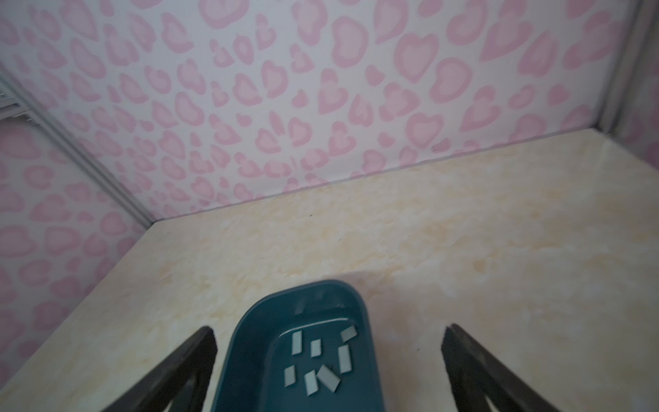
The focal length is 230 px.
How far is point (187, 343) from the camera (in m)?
0.08
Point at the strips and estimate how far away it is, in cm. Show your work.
Pixel: (327, 379)
Edges: (319, 370), (337, 386)
Apparent span = √((337 - 319)² + (386 - 370)²) = 24 px
True span ≈ 2.5 cm
Depth = focal length × true span / apparent span = 230 × 2.5 / 24 = 24.0 cm
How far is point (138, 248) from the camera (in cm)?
67.2
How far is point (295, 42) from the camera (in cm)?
42.5
